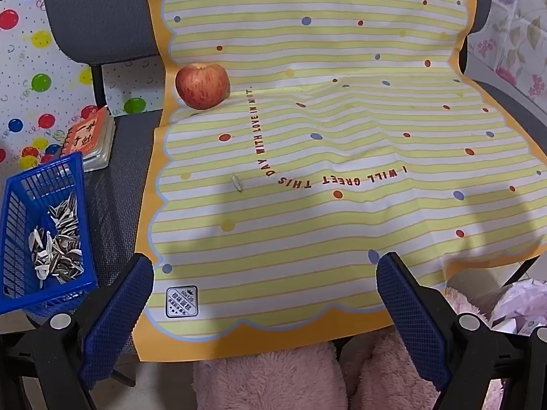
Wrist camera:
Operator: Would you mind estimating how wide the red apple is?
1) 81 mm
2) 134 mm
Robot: 1
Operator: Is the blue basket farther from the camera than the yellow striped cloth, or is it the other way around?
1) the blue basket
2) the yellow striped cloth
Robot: 2
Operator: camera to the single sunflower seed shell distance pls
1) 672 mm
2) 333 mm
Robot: 2
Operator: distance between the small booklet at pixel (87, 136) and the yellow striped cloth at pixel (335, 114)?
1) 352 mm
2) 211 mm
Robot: 1
